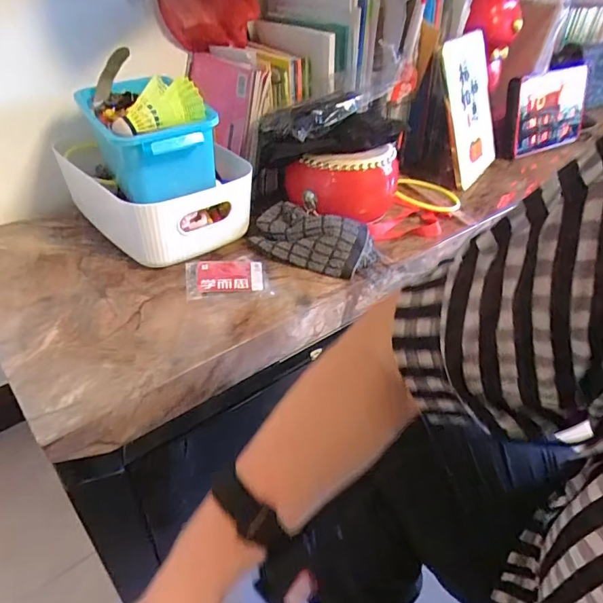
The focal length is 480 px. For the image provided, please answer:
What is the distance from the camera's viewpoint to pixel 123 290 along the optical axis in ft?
2.023

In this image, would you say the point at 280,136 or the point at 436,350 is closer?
the point at 436,350

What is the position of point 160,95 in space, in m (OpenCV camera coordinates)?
(-0.167, -0.245, 0.567)

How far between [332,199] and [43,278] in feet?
1.420

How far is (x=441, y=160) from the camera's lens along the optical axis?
3.564ft

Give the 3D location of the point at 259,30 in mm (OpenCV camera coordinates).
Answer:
(-70, -455, 800)

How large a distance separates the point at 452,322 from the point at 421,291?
0.129 feet

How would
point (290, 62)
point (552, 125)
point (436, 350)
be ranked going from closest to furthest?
point (436, 350)
point (290, 62)
point (552, 125)

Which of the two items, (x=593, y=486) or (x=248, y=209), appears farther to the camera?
(x=248, y=209)

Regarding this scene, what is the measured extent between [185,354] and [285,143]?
0.335 metres

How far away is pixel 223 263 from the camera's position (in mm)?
653

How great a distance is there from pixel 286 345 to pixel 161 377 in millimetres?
171

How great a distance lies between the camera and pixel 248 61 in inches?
28.83

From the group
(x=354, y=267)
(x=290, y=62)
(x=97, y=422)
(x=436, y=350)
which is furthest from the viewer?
(x=290, y=62)

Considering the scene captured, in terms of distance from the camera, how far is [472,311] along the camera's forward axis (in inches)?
11.23

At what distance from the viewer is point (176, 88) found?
581 mm

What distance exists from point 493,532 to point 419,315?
0.280 meters

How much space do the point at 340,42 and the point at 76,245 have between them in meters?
0.509

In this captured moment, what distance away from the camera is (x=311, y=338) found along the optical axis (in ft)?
2.108

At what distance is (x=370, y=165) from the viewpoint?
687 mm

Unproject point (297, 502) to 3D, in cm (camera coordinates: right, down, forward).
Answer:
(-0.3, 14.1, 33.4)

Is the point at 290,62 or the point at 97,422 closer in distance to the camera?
the point at 97,422

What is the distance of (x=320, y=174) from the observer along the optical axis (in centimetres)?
72.7
